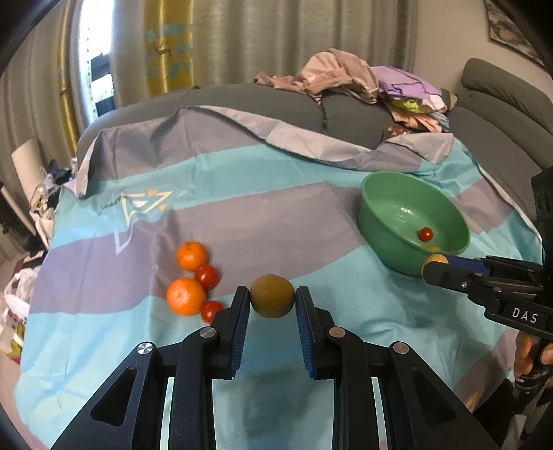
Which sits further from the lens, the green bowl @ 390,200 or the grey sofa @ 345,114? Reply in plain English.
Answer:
Comparing how far the grey sofa @ 345,114 and the green bowl @ 390,200 are from the camera, the farther is the grey sofa.
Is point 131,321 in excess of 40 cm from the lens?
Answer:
no
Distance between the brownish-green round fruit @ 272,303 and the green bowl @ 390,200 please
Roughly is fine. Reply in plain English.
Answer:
From the brownish-green round fruit @ 272,303 to the green bowl @ 390,200 it is 36 cm.
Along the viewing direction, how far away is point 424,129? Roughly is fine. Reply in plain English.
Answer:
The estimated depth of point 424,129 from the camera is 58 cm.
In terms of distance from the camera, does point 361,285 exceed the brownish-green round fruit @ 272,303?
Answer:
yes
